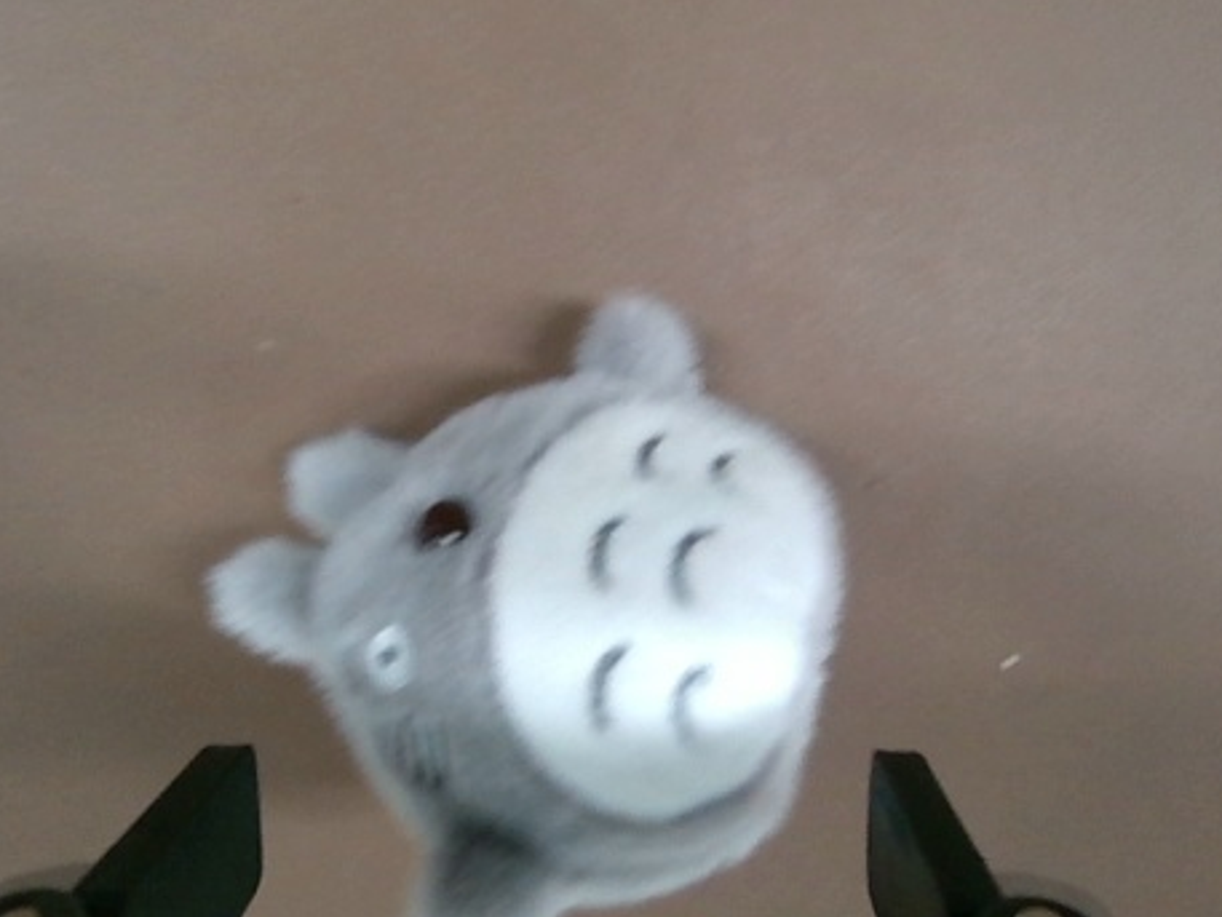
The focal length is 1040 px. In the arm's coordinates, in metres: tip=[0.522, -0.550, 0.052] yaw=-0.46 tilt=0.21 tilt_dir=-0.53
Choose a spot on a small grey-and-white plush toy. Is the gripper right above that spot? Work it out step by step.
Small grey-and-white plush toy: at (557, 618)
Spot straight below the gripper: (563, 809)
Error right in the picture ≈ -0.001 m
Error up in the picture ≈ 0.033 m
Picture right, in the arm's axes = (cos(yaw), sin(yaw)) = (cos(-0.46), sin(-0.46)) = (0.896, -0.444)
Picture up, in the arm's axes = (-sin(yaw), cos(yaw)) = (0.444, 0.896)
Move = error right * picture right + error up * picture up = -0.001 * (0.896, -0.444) + 0.033 * (0.444, 0.896) = (0.014, 0.030) m
New position = tip + move = (0.522, -0.550) + (0.014, 0.030) = (0.536, -0.520) m
Distance to move = sqrt(0.014^2 + 0.030^2) = 0.033 m
Lined up (within 0.02 m)? 0.033 >= 0.02, so no
